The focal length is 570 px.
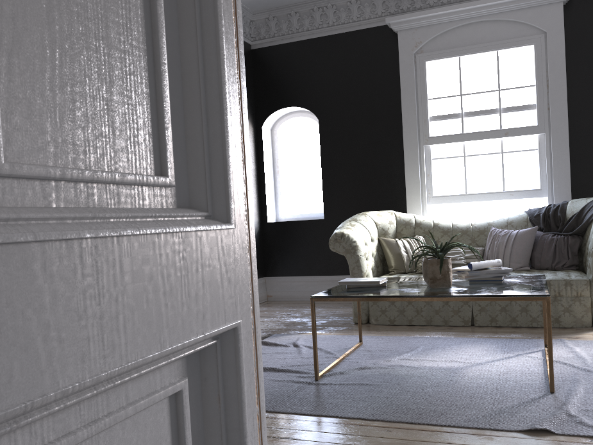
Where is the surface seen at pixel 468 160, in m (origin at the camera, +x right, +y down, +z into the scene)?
(2.07, -0.74, 6.80)

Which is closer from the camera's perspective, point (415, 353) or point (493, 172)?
point (415, 353)

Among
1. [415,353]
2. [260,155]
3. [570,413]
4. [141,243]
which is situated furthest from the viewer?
[260,155]

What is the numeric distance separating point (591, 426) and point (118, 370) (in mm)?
2662

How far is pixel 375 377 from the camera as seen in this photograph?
369cm

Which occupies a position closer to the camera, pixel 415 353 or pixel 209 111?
pixel 209 111

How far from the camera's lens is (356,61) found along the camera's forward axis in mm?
7331

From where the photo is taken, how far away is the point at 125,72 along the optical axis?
2.59 ft

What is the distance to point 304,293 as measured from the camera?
763 cm

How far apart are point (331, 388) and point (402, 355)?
2.95 ft

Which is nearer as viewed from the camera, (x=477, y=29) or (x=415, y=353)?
(x=415, y=353)

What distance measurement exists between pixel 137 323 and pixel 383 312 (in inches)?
198

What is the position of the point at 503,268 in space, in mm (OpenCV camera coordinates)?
(1455, 327, 3963)

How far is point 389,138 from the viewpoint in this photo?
719cm

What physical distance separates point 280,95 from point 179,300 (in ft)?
23.6

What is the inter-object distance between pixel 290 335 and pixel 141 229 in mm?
4691

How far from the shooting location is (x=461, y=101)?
6761 millimetres

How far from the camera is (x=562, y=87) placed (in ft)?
20.7

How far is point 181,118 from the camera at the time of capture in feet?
2.97

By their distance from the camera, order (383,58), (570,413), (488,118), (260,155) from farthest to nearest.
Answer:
(260,155), (383,58), (488,118), (570,413)

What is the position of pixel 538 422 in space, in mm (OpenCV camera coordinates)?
(1164, 964, 2691)

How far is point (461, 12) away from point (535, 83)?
1.18 meters

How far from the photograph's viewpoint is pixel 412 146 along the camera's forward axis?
273 inches
